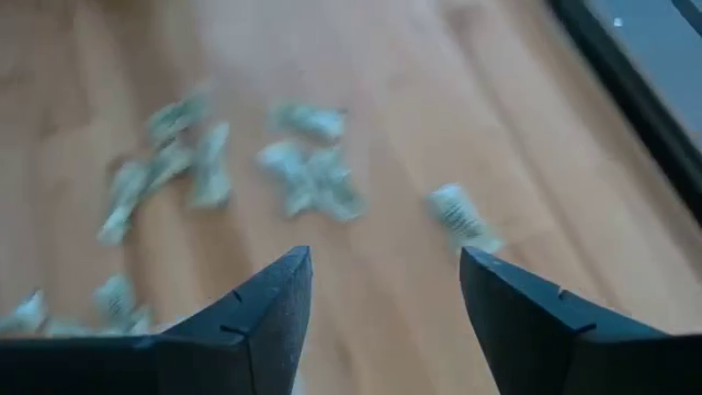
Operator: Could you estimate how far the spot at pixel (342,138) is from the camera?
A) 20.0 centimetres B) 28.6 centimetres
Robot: B
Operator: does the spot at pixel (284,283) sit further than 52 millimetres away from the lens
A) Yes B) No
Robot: A
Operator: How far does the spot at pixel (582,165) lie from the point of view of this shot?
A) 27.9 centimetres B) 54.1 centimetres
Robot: A
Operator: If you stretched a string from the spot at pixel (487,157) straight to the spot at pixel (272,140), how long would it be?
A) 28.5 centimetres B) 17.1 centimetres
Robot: B
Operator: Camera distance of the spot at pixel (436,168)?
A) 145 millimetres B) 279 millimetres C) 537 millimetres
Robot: B
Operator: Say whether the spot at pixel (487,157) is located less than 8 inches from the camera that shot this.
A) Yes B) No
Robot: B
